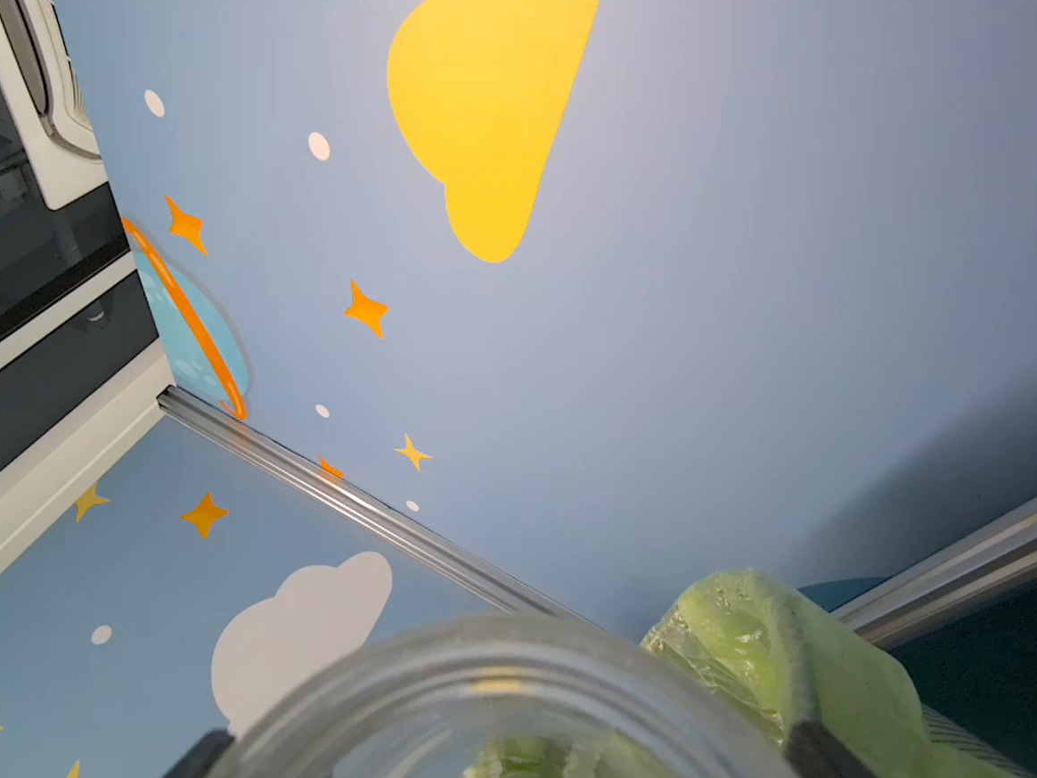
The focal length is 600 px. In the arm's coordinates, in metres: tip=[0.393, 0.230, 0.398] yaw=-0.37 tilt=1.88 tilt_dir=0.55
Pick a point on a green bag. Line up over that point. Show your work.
Green bag: pixel (839, 692)
Where the gripper would land: (496, 771)
Offset right in the image ≈ 0.053 m
Offset up in the image ≈ 0.124 m
Image right, in the arm's axes = (cos(yaw), sin(yaw)) = (cos(-0.37), sin(-0.37)) = (0.932, -0.362)
Image up, in the arm's axes = (-sin(yaw), cos(yaw)) = (0.362, 0.932)
Move = offset right * image right + offset up * image up = 0.053 * (0.932, -0.362) + 0.124 * (0.362, 0.932) = (0.094, 0.096) m
Target = tip + move = (0.393, 0.230) + (0.094, 0.096) = (0.487, 0.326) m
Distance to move = sqrt(0.094^2 + 0.096^2) = 0.134 m
Lined up before the move (within 0.02 m)? 0.134 >= 0.02, so no
